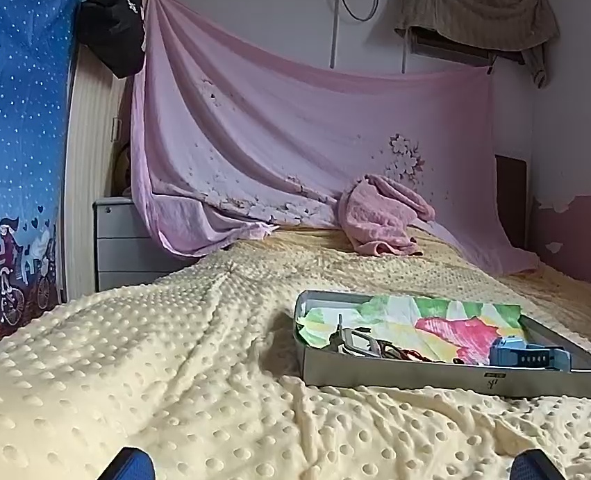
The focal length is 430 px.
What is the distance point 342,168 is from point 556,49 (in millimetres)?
1251

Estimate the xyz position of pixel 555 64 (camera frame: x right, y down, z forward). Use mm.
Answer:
(1219, -940, 1701)

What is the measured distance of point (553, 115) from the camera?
5.735 feet

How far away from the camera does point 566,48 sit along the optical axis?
1598 mm

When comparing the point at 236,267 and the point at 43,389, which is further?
the point at 236,267

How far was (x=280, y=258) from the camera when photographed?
3.673ft

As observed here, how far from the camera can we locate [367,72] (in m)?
1.959

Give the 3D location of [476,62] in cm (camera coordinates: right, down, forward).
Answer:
(87.9, -95.2, 192.1)

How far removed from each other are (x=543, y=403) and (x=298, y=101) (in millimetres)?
1750

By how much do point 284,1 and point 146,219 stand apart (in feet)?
4.209

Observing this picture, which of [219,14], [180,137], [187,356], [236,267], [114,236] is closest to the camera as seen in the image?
[187,356]

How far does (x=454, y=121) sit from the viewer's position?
1.923m

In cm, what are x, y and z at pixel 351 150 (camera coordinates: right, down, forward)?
(24.3, -40.6, 188.6)

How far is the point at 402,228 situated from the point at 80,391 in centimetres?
133.0

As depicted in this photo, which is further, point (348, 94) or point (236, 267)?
point (348, 94)

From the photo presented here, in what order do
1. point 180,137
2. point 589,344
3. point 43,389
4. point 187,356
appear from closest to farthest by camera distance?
point 43,389 < point 187,356 < point 589,344 < point 180,137

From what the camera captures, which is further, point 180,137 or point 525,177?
point 525,177

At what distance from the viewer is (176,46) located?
1784 mm

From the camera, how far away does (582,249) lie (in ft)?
4.918

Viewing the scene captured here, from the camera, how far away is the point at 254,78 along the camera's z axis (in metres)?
1.864

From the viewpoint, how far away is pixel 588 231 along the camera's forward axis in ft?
4.790

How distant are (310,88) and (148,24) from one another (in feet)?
2.712

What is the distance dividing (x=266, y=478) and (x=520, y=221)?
203.8 cm
